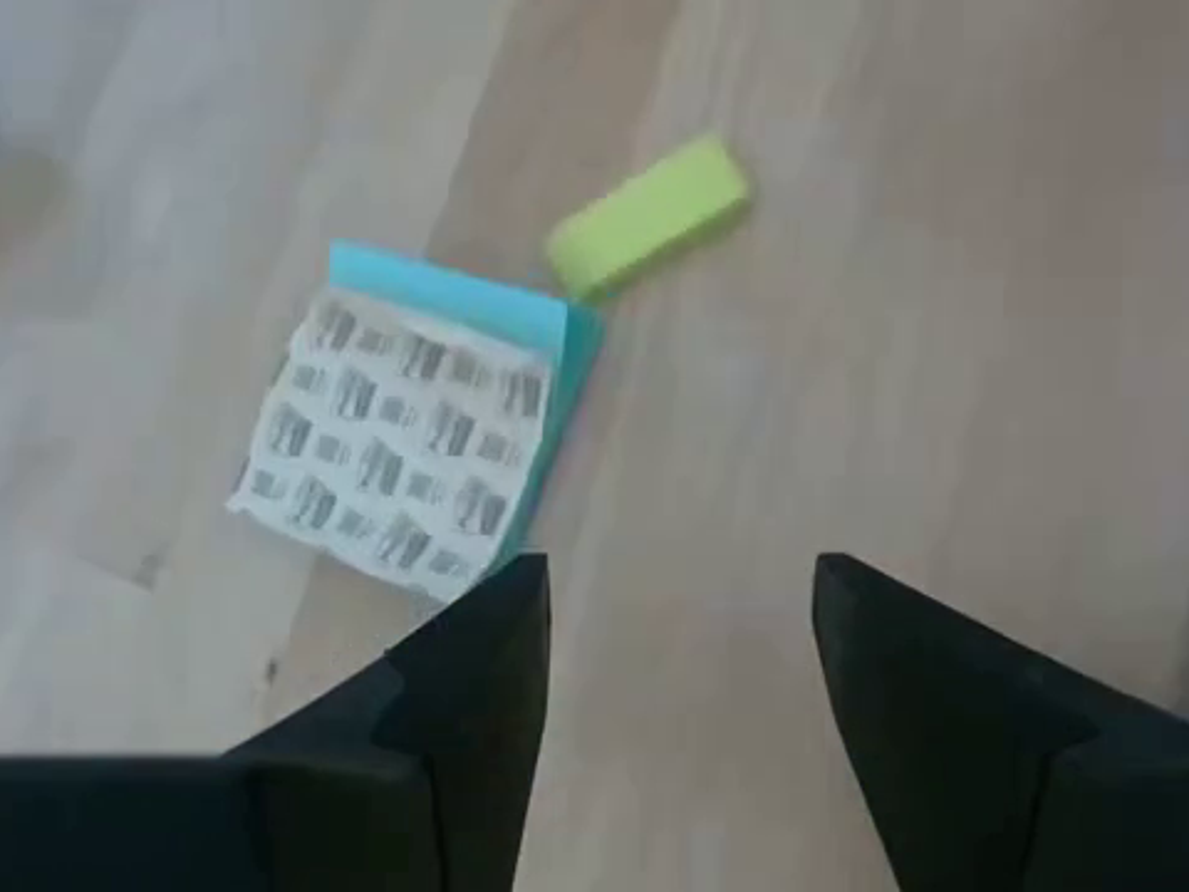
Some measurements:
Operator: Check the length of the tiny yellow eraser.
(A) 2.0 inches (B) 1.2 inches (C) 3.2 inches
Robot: A
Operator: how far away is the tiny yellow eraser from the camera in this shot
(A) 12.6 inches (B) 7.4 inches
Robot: B
